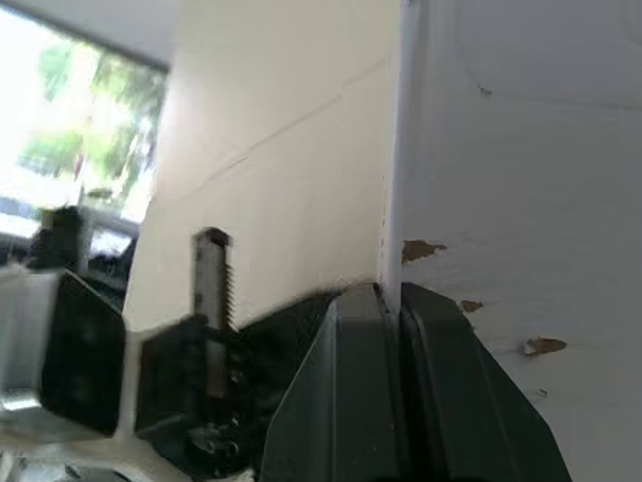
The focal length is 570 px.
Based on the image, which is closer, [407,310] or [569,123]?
[407,310]

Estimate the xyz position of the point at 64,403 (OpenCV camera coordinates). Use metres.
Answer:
(-0.068, 0.043, 0.150)

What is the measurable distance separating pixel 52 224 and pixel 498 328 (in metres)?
0.163

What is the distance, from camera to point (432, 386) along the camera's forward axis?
6.7 cm

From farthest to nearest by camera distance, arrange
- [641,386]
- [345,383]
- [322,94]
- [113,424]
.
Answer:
[322,94] → [113,424] → [641,386] → [345,383]

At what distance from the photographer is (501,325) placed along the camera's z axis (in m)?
0.108

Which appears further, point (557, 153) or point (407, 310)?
point (557, 153)

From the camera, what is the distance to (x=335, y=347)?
73 mm

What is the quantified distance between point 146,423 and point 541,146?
0.455ft

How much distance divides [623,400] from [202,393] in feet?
0.396

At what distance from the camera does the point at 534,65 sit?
4.55 inches

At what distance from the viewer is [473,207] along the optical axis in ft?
0.355

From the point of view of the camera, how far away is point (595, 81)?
0.387 feet

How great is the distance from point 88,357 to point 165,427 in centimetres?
3.2

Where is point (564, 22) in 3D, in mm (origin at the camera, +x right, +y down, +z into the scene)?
(51, -46, 119)

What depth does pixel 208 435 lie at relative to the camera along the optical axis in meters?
0.181

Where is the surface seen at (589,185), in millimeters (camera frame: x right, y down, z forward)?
(54, -11, 112)

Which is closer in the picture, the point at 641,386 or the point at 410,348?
the point at 410,348

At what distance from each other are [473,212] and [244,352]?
0.391ft

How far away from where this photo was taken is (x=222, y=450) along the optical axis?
0.615 ft

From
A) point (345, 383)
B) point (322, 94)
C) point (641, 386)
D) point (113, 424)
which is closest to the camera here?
point (345, 383)

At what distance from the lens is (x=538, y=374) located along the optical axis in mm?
107
